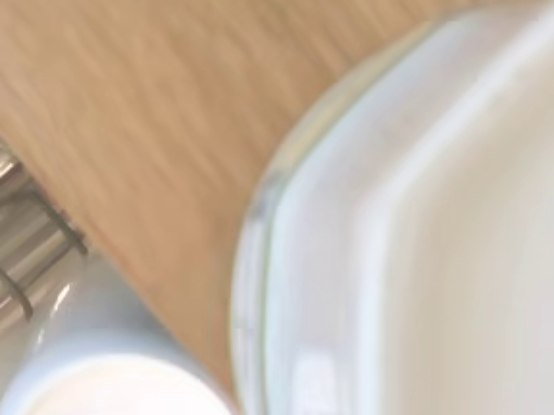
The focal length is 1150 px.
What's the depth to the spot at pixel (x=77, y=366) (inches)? 14.5 in or so.
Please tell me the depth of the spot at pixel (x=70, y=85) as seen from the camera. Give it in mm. Around 168 mm.
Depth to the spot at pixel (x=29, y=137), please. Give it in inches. That's 6.7 in.
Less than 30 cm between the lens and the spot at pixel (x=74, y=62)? Yes.
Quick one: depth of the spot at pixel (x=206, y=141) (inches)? Roughly 6.6 in.
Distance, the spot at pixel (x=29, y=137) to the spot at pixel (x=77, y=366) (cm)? approx 21.1 cm
